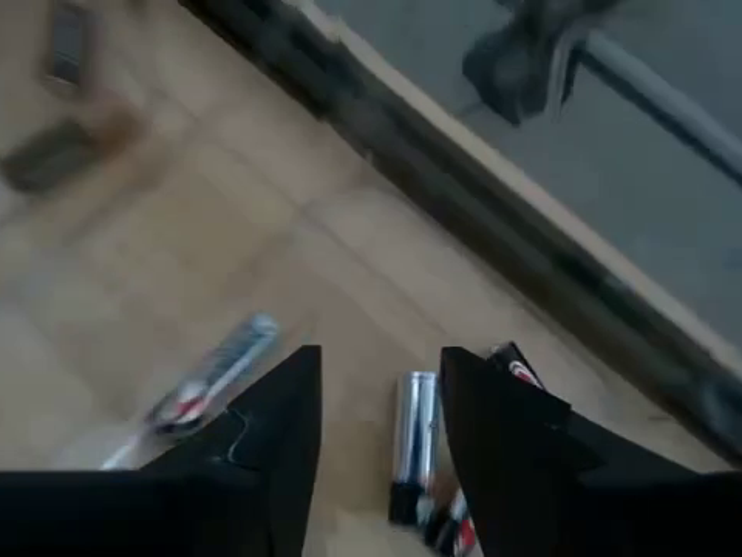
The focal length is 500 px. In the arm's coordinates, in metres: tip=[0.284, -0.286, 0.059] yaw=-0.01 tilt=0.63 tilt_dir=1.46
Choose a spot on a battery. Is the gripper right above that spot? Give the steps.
Battery: at (416, 423)
Going straight down, the gripper lands at: (344, 387)
Offset right in the picture ≈ 0.023 m
Offset up in the picture ≈ -0.012 m
Picture right, in the arm's axes = (cos(yaw), sin(yaw)) = (cos(-0.01), sin(-0.01)) = (1.000, -0.010)
Picture up, in the arm's axes = (-sin(yaw), cos(yaw)) = (0.010, 1.000)
Move = offset right × picture right + offset up × picture up = 0.023 × (1.000, -0.010) + (-0.012) × (0.010, 1.000) = (0.023, -0.012) m
New position = tip + move = (0.284, -0.286) + (0.023, -0.012) = (0.307, -0.298) m
Distance to move = √(0.023² + (-0.012)²) = 0.026 m
Lined up (within 0.02 m)? 0.026 ≥ 0.02, so no
